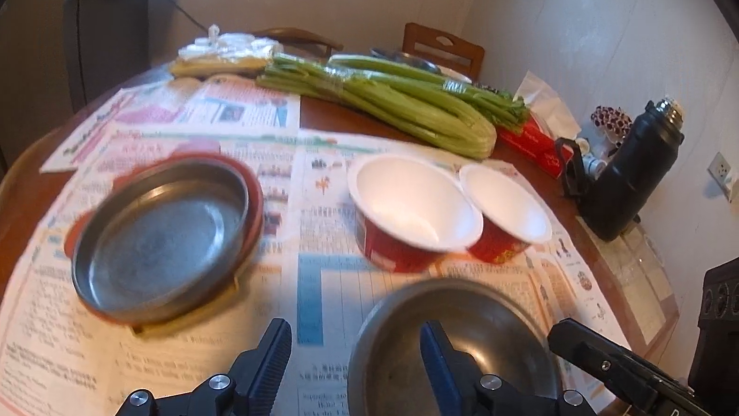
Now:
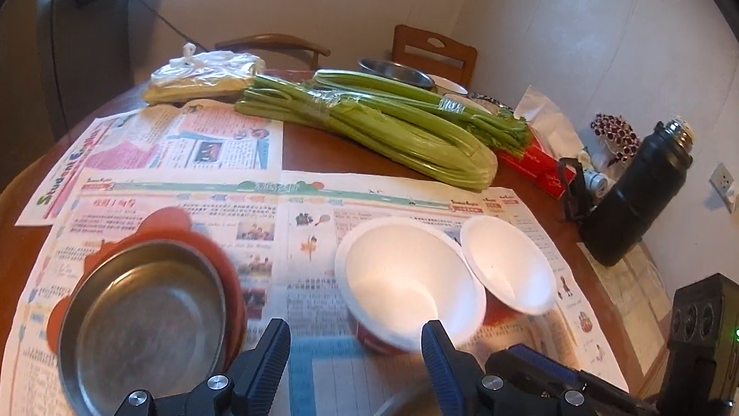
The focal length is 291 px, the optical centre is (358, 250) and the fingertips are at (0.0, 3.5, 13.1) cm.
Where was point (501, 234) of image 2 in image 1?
[498, 184]
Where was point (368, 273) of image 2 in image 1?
[376, 199]
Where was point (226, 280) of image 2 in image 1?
[251, 189]
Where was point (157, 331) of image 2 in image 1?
[177, 235]
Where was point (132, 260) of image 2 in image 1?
[160, 179]
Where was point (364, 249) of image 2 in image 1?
[373, 176]
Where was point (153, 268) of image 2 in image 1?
[180, 185]
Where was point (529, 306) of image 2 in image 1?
[526, 234]
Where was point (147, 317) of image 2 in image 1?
[168, 224]
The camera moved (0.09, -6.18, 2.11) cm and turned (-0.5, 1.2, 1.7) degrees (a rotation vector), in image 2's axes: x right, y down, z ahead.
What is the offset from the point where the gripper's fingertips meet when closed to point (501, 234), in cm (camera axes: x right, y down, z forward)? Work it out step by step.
Match in image 1: (498, 184)
Lens distortion: too large to triangulate
Estimated depth ≈ 26.3 cm
Right of the camera ≈ 14.1 cm
Down from the camera ≈ -1.5 cm
From the fingertips = (right, down, depth) - fingertips = (14.1, -1.5, 26.3) - (0.0, 3.5, 13.1) = (14.1, -5.0, 13.2) cm
Would closing now pinch that exact spot? no
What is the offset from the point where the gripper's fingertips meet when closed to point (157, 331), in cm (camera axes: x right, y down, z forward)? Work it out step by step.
Match in image 1: (177, 235)
Lens distortion: too large to triangulate
Estimated depth ≈ 14.9 cm
Right of the camera ≈ -13.0 cm
Down from the camera ≈ 5.2 cm
From the fingertips = (right, down, depth) - fingertips = (-13.0, 5.2, 14.9) - (0.0, 3.5, 13.1) = (-13.0, 1.7, 1.8) cm
Would closing now pinch that exact spot? no
